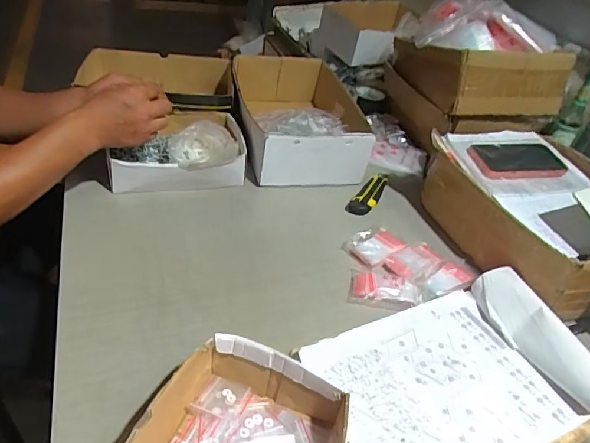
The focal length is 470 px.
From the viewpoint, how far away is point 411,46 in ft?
3.000

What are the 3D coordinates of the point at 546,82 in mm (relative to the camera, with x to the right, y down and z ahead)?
(446, -247, 866)

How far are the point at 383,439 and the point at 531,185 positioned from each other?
0.460 m

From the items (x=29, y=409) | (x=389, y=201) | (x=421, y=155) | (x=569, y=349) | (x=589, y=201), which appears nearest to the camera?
(x=569, y=349)

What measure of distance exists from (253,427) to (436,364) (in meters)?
0.243

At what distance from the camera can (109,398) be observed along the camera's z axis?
499mm

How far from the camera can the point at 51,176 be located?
1.976 feet

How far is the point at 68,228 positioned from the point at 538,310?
65.2 cm

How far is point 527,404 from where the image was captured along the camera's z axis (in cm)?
56.3

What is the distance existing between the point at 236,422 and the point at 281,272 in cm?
23.8

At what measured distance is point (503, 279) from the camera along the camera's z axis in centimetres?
66.4

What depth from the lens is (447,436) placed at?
51.9 cm

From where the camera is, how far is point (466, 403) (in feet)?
1.811

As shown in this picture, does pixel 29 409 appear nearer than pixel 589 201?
No

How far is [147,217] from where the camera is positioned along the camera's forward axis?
0.737 meters

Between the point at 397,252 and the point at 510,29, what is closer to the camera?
the point at 397,252

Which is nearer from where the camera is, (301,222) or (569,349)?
(569,349)

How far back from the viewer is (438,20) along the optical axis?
2.967 feet

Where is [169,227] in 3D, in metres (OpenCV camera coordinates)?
(-0.198, 0.009, 0.729)

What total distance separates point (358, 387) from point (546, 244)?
1.013 feet

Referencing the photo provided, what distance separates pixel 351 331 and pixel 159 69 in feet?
2.238

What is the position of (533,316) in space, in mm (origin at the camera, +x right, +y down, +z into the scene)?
(305, 122, 624)

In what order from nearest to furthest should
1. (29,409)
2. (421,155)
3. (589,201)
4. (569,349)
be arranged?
(569,349) → (589,201) → (421,155) → (29,409)
